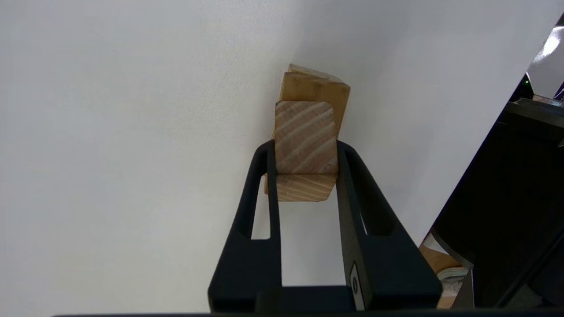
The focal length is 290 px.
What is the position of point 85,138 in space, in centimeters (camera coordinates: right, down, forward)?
(-12.3, -1.5, 17.2)

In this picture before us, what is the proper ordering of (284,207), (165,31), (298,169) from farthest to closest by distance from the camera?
(284,207) > (165,31) > (298,169)

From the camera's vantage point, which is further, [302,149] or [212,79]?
[212,79]

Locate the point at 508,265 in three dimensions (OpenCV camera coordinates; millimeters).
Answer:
(175, 81, 221)

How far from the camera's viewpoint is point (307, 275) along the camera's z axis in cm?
22.0

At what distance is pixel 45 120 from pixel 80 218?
7.1 centimetres

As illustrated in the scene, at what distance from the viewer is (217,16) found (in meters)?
0.146

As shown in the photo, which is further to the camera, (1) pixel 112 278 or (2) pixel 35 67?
(1) pixel 112 278

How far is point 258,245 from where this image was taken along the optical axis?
0.262 feet

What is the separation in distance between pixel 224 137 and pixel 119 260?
0.431 feet

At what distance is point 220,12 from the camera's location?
14.5 centimetres

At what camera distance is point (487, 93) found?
0.164m

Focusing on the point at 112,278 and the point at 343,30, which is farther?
the point at 112,278

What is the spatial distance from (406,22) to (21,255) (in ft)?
0.995

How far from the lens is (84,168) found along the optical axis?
18.1 cm

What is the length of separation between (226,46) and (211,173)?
0.254 ft

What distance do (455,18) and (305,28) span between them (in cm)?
7.9

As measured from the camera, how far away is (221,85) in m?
0.160

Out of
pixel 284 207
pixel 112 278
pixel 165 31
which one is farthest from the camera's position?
pixel 112 278

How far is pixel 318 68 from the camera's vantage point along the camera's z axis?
15.7 cm

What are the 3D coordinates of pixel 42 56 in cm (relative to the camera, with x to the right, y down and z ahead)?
(-13.2, -5.8, 15.3)

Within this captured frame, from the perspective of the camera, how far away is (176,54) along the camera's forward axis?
0.153 meters

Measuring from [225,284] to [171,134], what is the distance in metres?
0.126
